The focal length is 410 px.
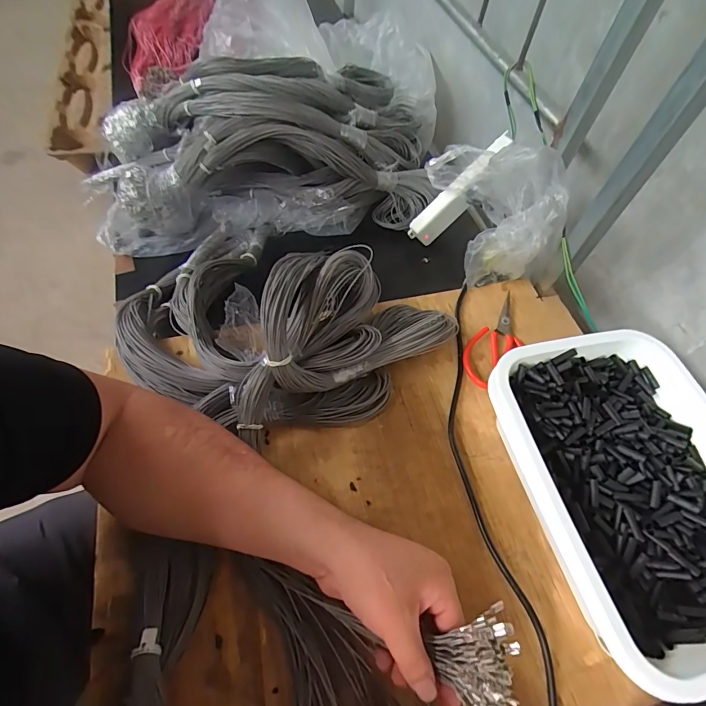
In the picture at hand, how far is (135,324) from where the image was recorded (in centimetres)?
49.3

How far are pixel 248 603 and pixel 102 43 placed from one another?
2652 mm

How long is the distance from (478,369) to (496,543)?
20.4cm

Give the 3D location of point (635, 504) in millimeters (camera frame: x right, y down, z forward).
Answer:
(272, 145, 395)

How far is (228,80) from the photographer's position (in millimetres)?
611

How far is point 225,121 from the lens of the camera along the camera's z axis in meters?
0.58

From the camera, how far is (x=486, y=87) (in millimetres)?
855

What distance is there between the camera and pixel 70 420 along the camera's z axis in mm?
364

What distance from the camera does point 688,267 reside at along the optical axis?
0.47m

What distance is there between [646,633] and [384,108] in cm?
80.7

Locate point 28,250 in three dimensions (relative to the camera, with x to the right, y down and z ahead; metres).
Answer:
(-1.236, -0.390, 1.565)

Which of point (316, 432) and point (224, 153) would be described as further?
point (224, 153)

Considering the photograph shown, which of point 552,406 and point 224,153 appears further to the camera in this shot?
point 224,153

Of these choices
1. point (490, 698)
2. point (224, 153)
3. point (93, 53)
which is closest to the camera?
point (490, 698)

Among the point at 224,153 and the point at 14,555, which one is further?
the point at 224,153

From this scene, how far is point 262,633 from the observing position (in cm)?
35.4

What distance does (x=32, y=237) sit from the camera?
5.163 ft

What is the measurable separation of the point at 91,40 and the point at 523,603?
285.7 cm

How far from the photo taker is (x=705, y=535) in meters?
0.38

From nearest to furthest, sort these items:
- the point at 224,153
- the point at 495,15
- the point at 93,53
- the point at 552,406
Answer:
the point at 552,406, the point at 224,153, the point at 495,15, the point at 93,53

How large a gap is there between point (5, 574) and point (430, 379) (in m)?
0.50

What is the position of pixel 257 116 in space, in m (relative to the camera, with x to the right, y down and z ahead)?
(-0.137, -0.339, 0.587)

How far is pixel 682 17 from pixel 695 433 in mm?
450
